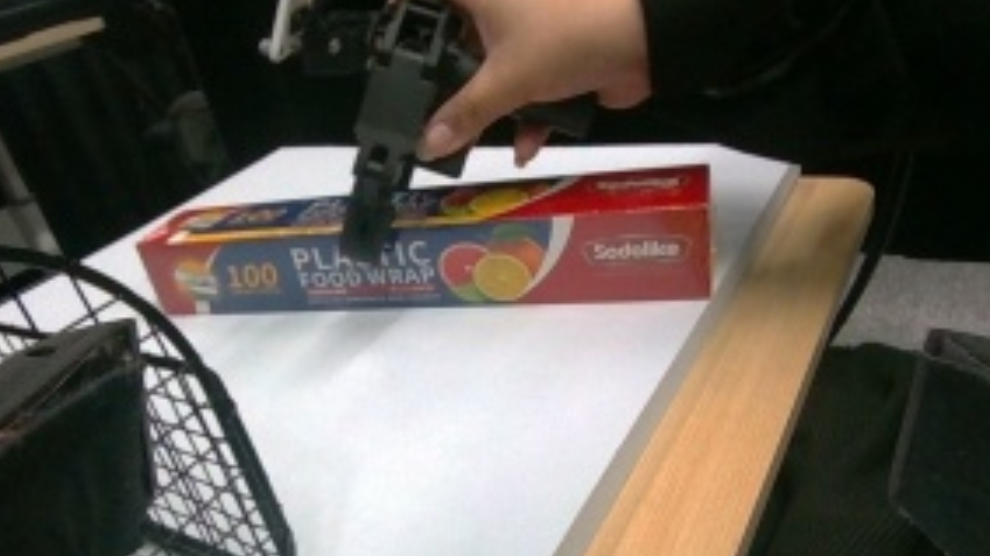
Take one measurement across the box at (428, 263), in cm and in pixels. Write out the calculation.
Actual span ≈ 6.6 cm
Opposite edges: (423, 191), (431, 306)
Apparent span = √((431 - 423)² + (306 - 191)²) = 115 px
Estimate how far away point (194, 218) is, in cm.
48.8
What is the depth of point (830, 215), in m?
0.463
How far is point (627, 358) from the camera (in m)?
0.351
